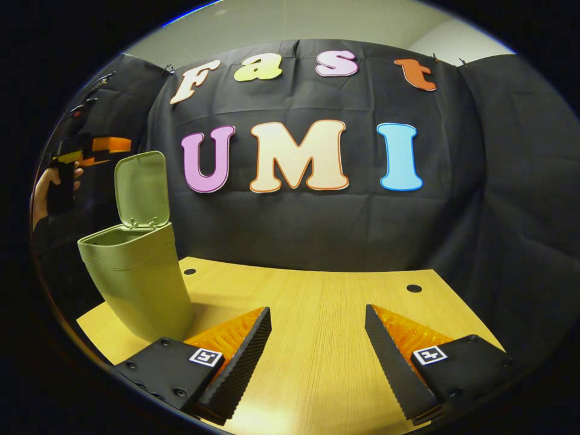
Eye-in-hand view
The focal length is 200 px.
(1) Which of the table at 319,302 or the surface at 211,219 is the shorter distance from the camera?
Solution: the table at 319,302
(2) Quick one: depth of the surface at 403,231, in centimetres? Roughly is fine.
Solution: approx. 61 cm
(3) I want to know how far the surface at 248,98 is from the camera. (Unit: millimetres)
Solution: approx. 660 mm
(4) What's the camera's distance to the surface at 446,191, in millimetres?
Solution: approx. 542 mm
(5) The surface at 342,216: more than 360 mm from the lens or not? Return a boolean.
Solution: true
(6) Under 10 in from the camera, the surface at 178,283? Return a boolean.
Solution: false
